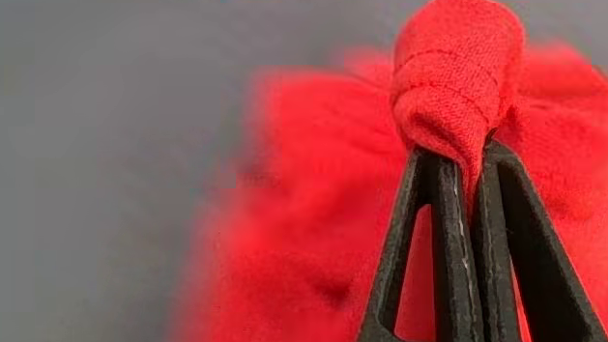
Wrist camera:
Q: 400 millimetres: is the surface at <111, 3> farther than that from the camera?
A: no
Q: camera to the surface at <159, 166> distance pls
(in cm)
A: roughly 22.5 centimetres
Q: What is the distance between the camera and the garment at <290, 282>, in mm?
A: roughly 191 millimetres
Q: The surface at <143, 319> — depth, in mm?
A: roughly 213 millimetres
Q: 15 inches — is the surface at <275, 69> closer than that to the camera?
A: yes
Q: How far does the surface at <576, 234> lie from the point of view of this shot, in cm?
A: roughly 18.7 centimetres
